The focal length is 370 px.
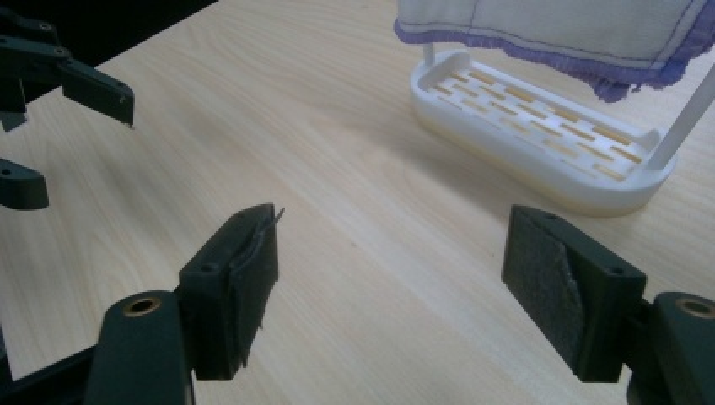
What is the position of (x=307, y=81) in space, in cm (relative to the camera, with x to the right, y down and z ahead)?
(-4.3, -10.7, 32.5)

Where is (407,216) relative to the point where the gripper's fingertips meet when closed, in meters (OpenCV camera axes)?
(0.022, 0.002, 0.112)

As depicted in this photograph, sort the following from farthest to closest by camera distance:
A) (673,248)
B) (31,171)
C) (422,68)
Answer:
(422,68) > (673,248) > (31,171)

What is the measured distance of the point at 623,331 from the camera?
0.221 feet

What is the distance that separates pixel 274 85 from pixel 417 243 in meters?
0.207

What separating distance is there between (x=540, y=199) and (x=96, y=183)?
327 millimetres

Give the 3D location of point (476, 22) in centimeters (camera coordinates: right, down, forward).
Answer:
(6.0, -9.0, 18.2)

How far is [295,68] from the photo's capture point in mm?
340

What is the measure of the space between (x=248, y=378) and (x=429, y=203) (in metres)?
0.140

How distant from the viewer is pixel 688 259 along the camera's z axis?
0.181 metres

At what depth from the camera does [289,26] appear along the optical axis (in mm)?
389

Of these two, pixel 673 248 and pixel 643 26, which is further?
pixel 673 248

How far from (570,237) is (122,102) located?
0.799ft

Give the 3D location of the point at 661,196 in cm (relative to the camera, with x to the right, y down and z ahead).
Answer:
(17.0, -0.3, 20.3)

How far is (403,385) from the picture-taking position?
170 millimetres

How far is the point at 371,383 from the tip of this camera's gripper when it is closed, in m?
0.100

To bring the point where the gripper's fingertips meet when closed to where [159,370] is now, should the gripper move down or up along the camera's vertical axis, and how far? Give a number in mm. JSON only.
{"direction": "down", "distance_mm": 17}

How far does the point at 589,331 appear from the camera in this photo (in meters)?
0.069

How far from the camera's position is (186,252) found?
0.779 ft

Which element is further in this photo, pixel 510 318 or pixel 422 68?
pixel 422 68

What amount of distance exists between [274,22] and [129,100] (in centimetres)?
23.2

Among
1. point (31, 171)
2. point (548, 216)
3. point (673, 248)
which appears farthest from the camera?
point (673, 248)

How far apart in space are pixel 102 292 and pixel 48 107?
0.872 ft

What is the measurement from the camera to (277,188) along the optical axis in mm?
257

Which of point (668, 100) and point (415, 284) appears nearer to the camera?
point (415, 284)

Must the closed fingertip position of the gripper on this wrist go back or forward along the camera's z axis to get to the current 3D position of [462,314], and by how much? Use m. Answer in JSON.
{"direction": "forward", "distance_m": 0.072}

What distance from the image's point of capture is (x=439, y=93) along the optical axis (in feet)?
0.873
